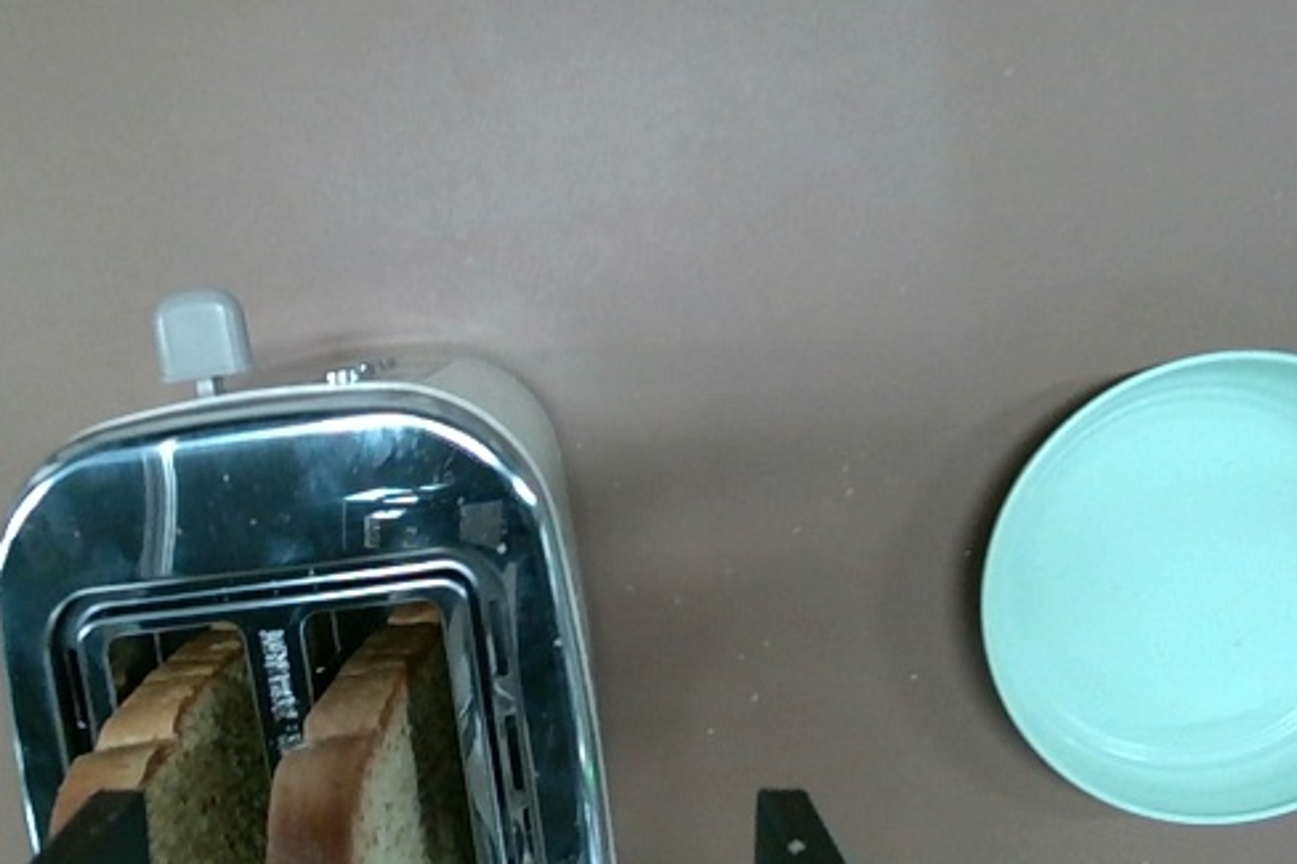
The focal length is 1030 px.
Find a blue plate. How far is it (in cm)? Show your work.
Pixel: (1170, 607)
Endpoints: (1172, 365), (1172, 820)
Size in the image = 820 - 365 = 455 px
Physical size ≈ 19.4 cm
Depth = focal length · physical size / size in the image = 1030 · 19.4 / 455 = 43.9 cm
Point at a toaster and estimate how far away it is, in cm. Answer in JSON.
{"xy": [291, 503], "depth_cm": 25.9}
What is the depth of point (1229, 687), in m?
0.440
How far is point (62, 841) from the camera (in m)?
0.131
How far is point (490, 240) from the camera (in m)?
0.430
